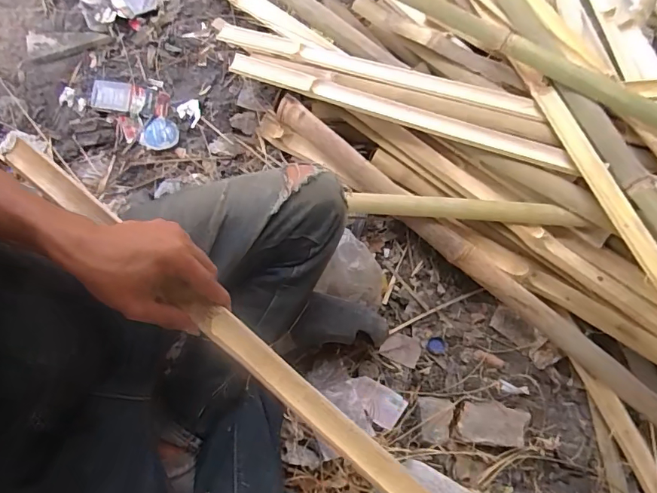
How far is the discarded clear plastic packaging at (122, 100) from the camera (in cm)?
87.0
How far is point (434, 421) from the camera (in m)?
0.74
